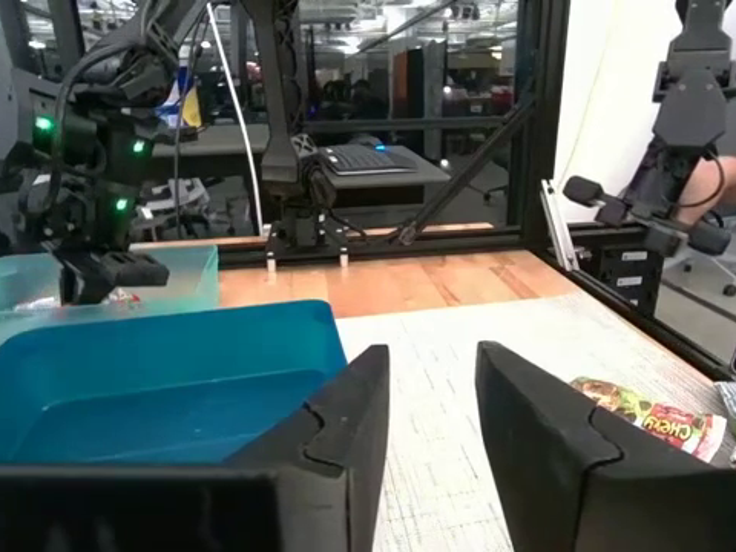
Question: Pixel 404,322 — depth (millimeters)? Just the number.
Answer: 597

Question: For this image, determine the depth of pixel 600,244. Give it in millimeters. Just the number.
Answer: 860

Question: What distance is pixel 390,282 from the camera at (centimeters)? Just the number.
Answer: 72.7

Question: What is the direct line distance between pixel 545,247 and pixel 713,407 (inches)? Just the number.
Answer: 18.3

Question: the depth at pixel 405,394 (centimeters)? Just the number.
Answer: 45.6

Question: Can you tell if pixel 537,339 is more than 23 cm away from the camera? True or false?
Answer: true

